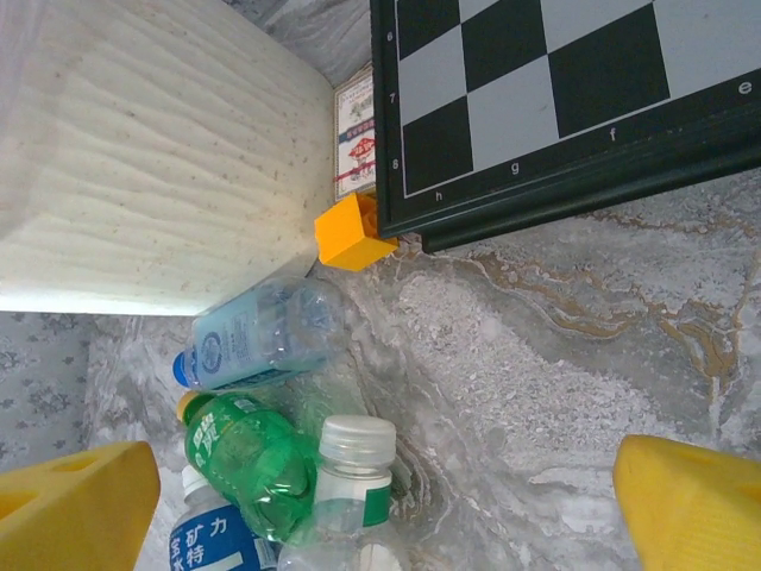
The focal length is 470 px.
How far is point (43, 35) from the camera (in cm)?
18.0
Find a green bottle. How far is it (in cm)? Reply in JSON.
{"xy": [250, 452], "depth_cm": 27.7}
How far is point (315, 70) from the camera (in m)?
0.352
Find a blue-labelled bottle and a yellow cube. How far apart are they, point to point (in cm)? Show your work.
Blue-labelled bottle: at (278, 330), depth ≈ 27.3 cm
Yellow cube: at (350, 244), depth ≈ 27.4 cm
Difference in the image plane ≈ 6.6 cm
Depth difference = 27.4 - 27.3 = 0.1 cm
Distance = √(difference in the image plane² + depth difference²) = √(6.6² + 0.1²) = 6.6 cm
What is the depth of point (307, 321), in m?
0.289
